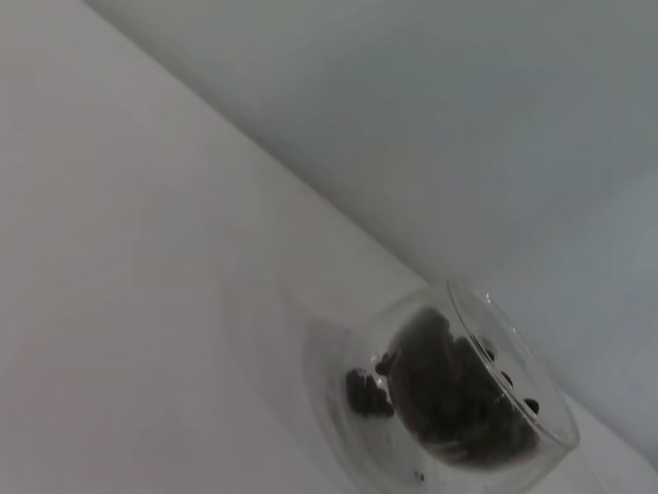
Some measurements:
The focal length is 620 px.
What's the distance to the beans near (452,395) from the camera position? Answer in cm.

24.9 cm

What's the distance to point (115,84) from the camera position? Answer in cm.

32.5 cm

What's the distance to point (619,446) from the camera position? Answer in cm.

77.5 cm

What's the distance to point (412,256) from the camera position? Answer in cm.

54.6 cm

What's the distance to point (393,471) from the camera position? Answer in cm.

28.1 cm

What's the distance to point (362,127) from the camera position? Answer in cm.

44.4 cm

